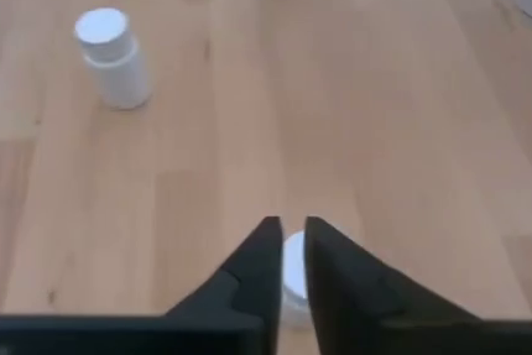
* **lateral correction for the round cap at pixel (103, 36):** left
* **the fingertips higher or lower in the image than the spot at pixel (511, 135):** lower
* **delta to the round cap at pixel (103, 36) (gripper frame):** left: 11.1 cm / up: 4.8 cm / forward: 18.6 cm
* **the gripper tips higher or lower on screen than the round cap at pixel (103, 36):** lower
